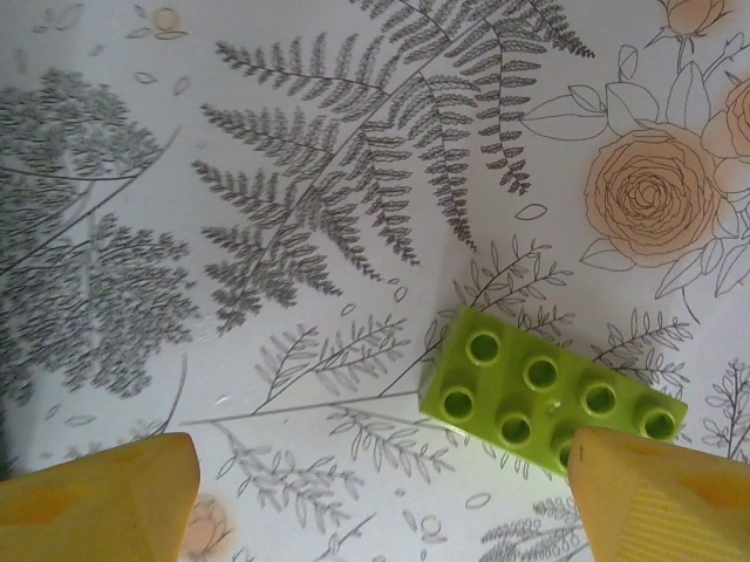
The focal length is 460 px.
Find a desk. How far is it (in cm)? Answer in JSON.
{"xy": [233, 177], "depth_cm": 14.3}
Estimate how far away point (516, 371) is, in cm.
12.1
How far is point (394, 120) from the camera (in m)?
0.14
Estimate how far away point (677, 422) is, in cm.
11.6
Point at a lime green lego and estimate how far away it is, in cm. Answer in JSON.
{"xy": [547, 404], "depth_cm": 12.0}
